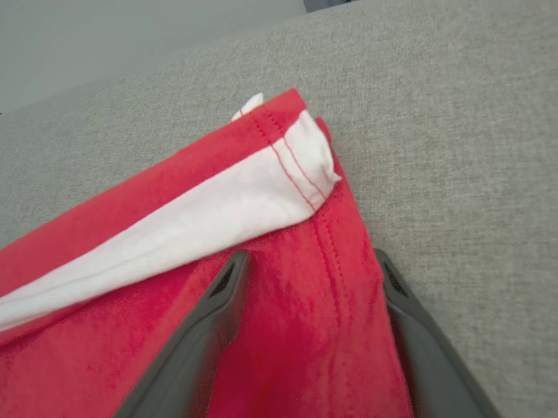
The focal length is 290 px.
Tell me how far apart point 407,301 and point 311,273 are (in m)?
0.034

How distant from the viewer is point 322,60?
158 mm

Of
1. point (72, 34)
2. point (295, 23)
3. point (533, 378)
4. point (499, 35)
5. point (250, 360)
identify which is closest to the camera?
point (533, 378)

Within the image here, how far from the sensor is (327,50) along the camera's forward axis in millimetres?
162

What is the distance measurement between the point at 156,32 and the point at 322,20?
52.3 centimetres

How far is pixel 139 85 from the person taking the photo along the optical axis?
0.770 ft

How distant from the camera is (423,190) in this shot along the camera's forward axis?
101mm

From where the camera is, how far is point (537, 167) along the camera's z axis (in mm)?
88

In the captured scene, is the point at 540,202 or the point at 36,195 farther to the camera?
the point at 36,195

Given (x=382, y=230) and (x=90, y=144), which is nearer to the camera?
(x=382, y=230)

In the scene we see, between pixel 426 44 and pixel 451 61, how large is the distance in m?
0.018

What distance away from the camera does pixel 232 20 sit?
53.5 cm

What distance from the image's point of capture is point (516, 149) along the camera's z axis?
9.4cm

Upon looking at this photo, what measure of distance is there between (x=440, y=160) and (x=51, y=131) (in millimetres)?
302

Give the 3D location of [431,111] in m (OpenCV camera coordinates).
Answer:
(0.062, -0.040, 0.115)

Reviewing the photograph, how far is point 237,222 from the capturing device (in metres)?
0.110

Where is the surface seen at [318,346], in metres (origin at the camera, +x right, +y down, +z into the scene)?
(0.013, 0.045, 0.089)

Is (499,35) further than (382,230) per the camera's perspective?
Yes

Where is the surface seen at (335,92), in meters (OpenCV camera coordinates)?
(0.027, -0.056, 0.142)

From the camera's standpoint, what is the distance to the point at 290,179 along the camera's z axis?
0.338ft

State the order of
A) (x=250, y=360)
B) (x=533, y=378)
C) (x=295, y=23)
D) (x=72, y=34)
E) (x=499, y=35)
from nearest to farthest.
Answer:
(x=533, y=378) → (x=250, y=360) → (x=499, y=35) → (x=295, y=23) → (x=72, y=34)

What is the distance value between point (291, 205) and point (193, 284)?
5.2 centimetres

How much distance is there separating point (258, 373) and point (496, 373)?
0.071m
